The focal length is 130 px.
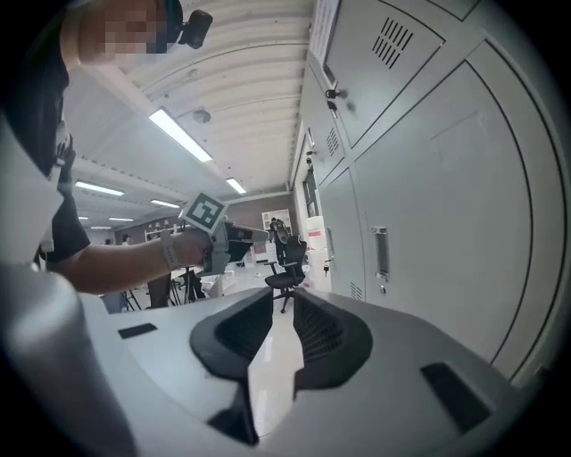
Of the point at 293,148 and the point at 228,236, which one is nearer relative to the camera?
the point at 228,236

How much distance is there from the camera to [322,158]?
17.86 inches

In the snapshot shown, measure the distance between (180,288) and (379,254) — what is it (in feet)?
14.460

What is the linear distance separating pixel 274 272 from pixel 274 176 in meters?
2.910

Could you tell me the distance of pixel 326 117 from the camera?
33.4 cm

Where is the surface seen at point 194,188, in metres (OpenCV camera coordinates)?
(-2.751, -1.028, 3.574)

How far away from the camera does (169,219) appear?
4.464 m

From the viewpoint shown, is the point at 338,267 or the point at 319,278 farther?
the point at 319,278

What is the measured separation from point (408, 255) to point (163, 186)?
15.072 feet

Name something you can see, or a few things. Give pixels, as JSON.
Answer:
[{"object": "lockers", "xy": [427, 204]}]

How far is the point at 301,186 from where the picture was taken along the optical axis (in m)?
4.170

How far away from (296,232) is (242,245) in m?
4.589

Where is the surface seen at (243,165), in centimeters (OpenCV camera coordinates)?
(-101.3, -138.9, 305.6)

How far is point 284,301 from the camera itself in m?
2.133

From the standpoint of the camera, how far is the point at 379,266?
23.3 centimetres

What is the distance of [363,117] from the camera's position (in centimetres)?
19.2

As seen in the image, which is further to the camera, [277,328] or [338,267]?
[277,328]

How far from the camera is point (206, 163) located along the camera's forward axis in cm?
251.5
